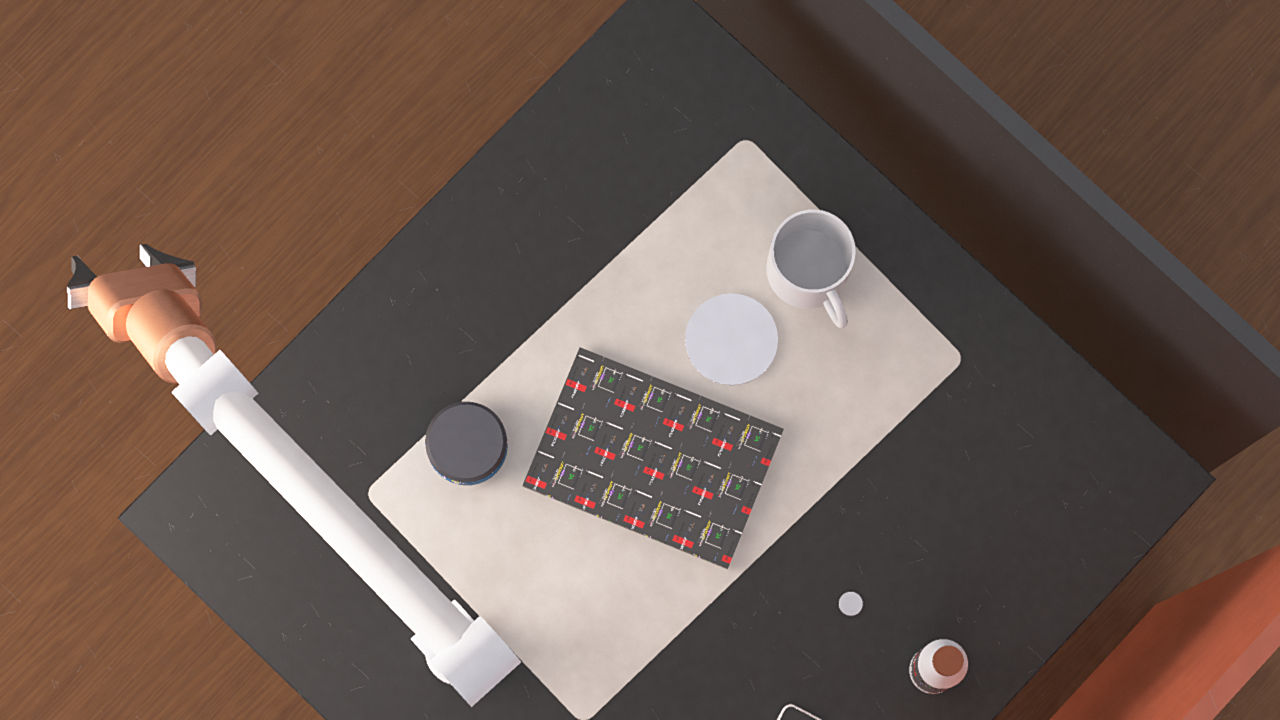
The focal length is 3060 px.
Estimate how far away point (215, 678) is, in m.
4.004
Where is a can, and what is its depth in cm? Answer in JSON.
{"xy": [466, 443], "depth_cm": 317.7}
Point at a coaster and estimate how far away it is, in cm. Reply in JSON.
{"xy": [731, 339], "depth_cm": 322.8}
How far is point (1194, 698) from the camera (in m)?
2.811
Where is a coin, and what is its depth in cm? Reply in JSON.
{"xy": [850, 603], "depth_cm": 318.6}
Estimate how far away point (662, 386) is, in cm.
321.2
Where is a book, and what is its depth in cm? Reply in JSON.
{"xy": [653, 458], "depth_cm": 320.0}
